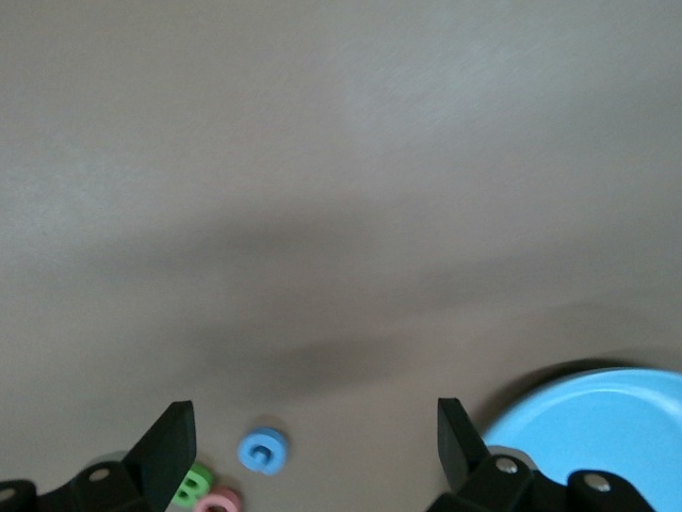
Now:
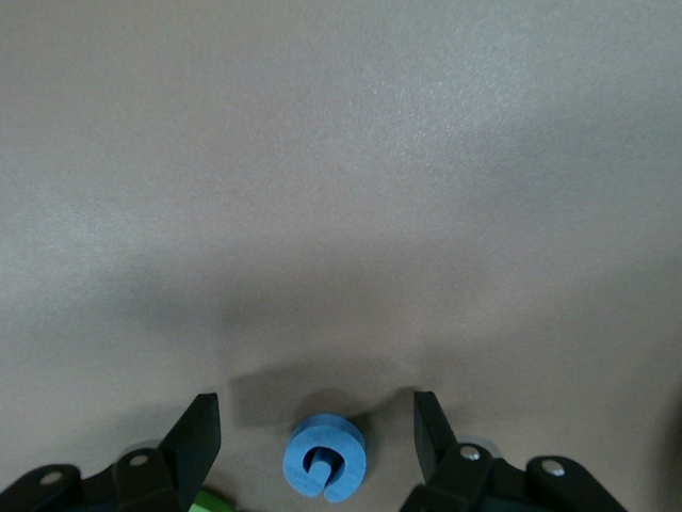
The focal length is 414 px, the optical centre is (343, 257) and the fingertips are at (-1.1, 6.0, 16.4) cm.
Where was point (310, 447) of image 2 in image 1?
[256, 446]
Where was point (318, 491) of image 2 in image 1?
[257, 468]
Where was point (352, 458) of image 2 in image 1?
[278, 453]
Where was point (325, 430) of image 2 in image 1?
[265, 438]
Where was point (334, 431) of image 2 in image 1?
[270, 439]
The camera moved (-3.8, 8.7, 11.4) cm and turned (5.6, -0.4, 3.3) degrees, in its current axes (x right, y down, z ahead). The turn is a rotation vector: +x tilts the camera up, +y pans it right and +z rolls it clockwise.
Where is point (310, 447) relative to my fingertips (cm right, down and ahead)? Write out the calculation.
Same point in image 1: (256, 446)
Lens distortion: small
Corrected for the turn = (256, 446) rotated by (-5.6, 0.4, -3.3) degrees = (267, 502)
Shift in y = 502 - 447 = 55 px
Pixels from centre = 502 - 257 = 245 px
Depth = (focal length * move down - pixels from centre * move ahead) / shift = (414 * 8.7 - 245 * 11.4) / 55 = (3601.8 - 2793) / 55 = 808.8 / 55 = 14.7 cm
Right of the camera = (x - centre x) * depth / focal length = (310 - 343) * 14.7 / 414 = -1.2 cm
Down from the camera = (y - centre y) * depth / focal length = (447 - 257) * 14.7 / 414 = 6.7 cm
From the fingertips = (right, down, depth) - fingertips = (-1.2, 6.7, 14.7) - (-1.1, 6.0, 16.4) = (-0.1, 0.7, -1.7) cm
Is that point where the fingertips would close? yes
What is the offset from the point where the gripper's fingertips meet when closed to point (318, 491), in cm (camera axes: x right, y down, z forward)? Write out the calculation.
Same point in image 1: (257, 468)
Lens distortion: small
Corrected for the turn = (257, 468) rotated by (-5.6, 0.4, -3.3) degrees = (269, 526)
Shift in x = 269 - 318 = -49 px
Pixels from centre = 269 - 343 = -74 px
Depth = (focal length * move right - pixels from centre * move ahead) / shift = (414 * (-3.8) - (-74) * 11.4) / (-49) = (-1573.2 - (-843.6)) / (-49) = -729.6 / (-49) = 14.9 cm
Right of the camera = (x - centre x) * depth / focal length = (318 - 343) * 14.9 / 414 = -0.9 cm
Down from the camera = (y - centre y) * depth / focal length = (491 - 257) * 14.9 / 414 = 8.4 cm
From the fingertips = (right, down, depth) - fingertips = (-0.9, 8.4, 14.9) - (-1.1, 6.0, 16.4) = (0.2, 2.4, -1.5) cm
Is that point where the fingertips would close? no
